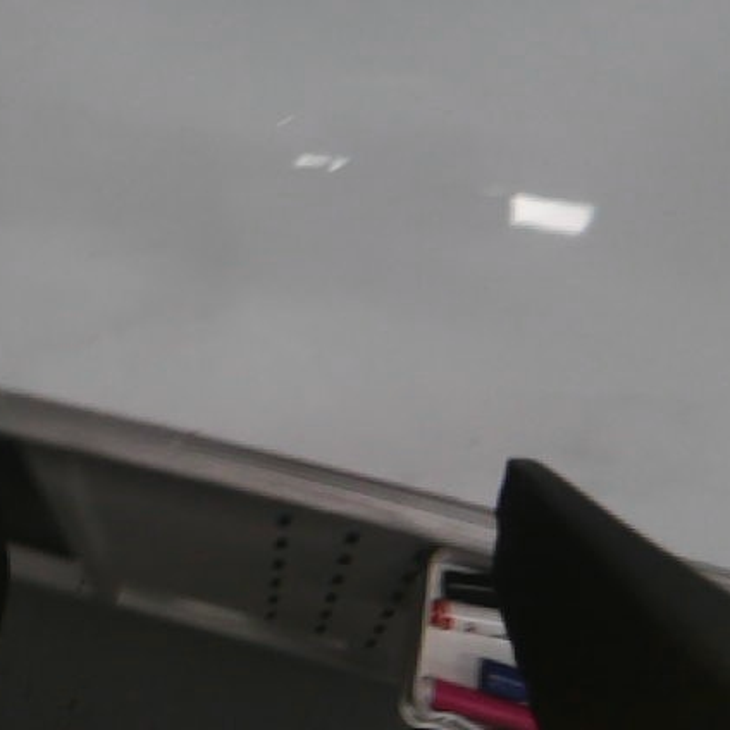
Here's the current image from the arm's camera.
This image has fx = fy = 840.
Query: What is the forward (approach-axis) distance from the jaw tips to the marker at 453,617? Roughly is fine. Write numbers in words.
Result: twenty-six centimetres
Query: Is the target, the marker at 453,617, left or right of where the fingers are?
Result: right
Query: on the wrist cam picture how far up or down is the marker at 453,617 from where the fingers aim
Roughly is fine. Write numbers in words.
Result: down: twenty-four centimetres
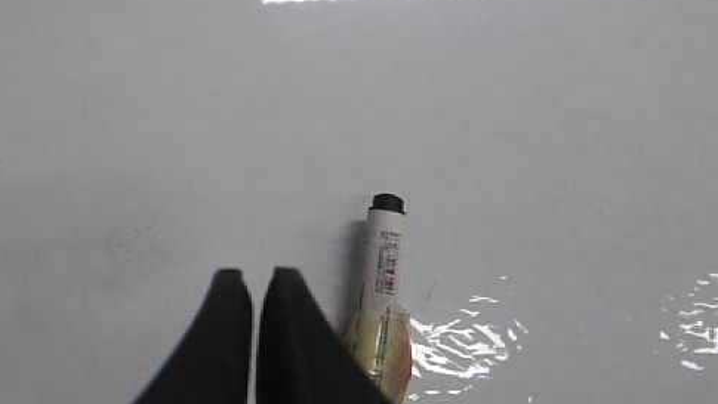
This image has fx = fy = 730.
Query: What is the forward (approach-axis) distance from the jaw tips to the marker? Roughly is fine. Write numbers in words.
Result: fifteen centimetres
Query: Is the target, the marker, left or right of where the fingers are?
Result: right
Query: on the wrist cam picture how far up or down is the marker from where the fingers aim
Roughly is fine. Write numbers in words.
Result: down: eleven centimetres
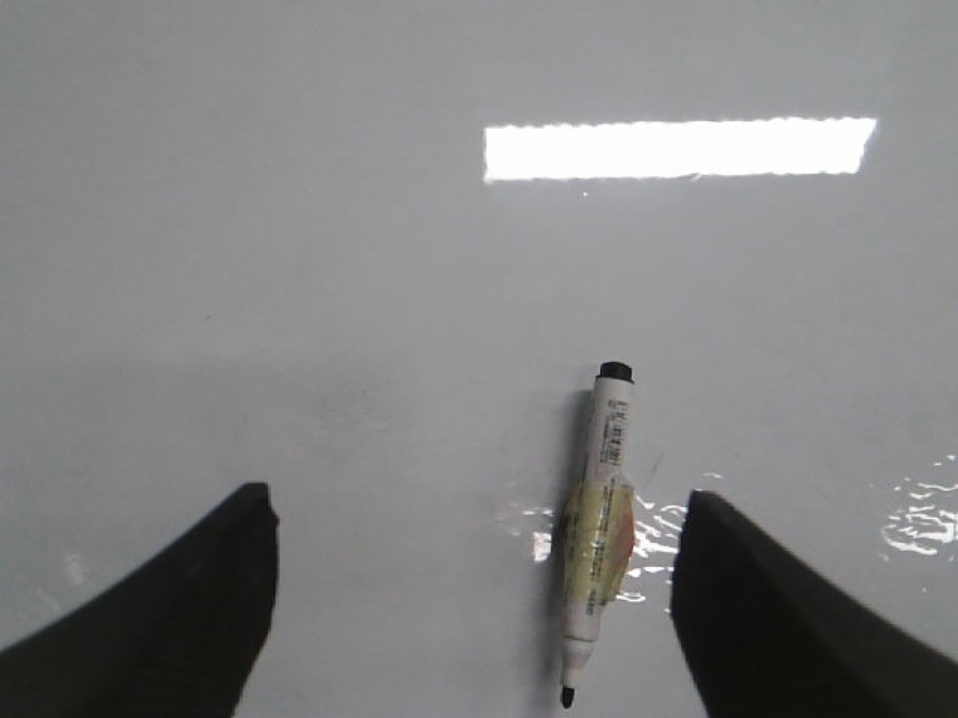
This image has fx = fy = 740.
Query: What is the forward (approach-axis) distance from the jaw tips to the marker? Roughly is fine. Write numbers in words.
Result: fourteen centimetres
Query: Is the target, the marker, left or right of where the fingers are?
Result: right
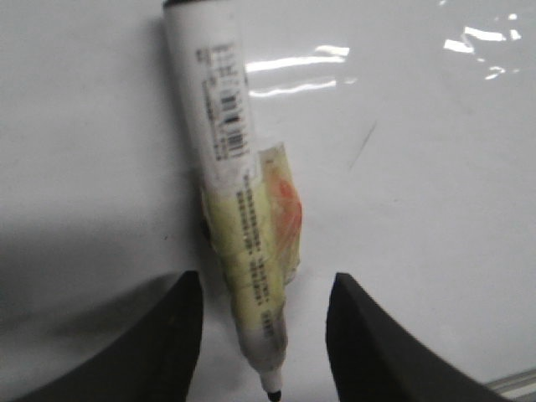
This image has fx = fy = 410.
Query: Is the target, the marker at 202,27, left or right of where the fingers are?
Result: left
